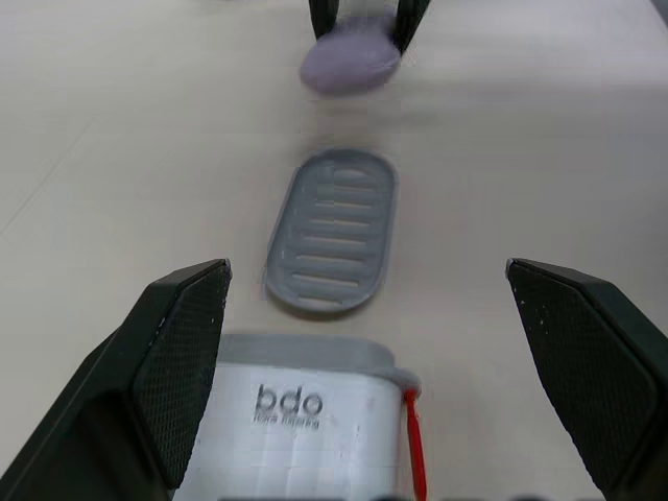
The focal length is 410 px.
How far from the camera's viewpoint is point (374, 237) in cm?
19.9

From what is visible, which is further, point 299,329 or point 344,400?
point 299,329

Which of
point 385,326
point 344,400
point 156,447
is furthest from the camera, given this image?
point 385,326

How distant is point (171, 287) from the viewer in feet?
0.243

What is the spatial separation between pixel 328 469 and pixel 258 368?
35 millimetres

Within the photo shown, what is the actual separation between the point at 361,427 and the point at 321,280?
8.5 cm

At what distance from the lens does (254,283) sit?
0.193 metres

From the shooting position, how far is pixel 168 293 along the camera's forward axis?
73 mm

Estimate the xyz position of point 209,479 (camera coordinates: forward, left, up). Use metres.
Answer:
(0.108, 0.034, -0.061)

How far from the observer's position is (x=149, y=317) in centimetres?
6.8

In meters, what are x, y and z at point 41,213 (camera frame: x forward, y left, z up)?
(0.244, 0.177, 0.022)

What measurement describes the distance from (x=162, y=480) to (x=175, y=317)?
0.027 m

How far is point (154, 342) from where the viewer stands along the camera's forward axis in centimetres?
6.4

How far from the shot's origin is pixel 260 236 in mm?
212

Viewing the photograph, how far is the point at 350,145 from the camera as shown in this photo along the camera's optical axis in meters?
0.248

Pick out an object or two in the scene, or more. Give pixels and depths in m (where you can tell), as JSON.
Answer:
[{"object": "soap", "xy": [349, 61]}, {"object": "tray", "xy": [334, 229], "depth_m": 0.204}, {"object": "case", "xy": [309, 416], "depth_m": 0.114}]

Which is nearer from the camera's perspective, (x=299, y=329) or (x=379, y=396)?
(x=379, y=396)

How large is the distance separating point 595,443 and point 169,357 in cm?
7.4
